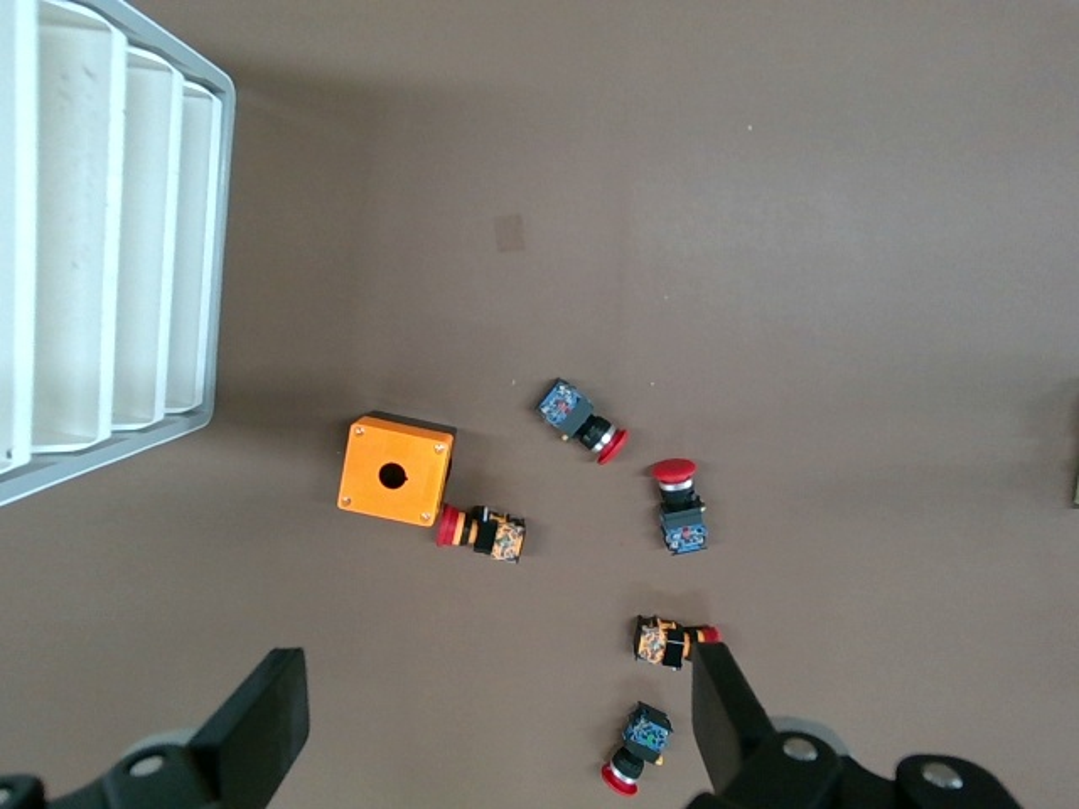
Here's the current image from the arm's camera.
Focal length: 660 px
To grasp the orange box, the gripper must open about 8 cm.
The depth of the orange box is 53 cm.
